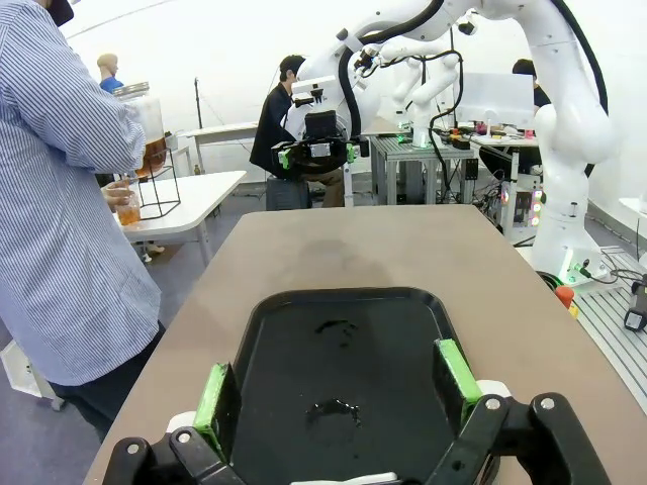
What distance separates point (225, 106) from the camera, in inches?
143.0 in.

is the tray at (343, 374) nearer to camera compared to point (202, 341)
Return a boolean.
True

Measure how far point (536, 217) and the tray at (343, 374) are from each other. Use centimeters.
278.5 cm.

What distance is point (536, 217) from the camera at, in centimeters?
260.5 cm.

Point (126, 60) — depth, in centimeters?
323.0 cm.

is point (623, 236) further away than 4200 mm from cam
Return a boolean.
False

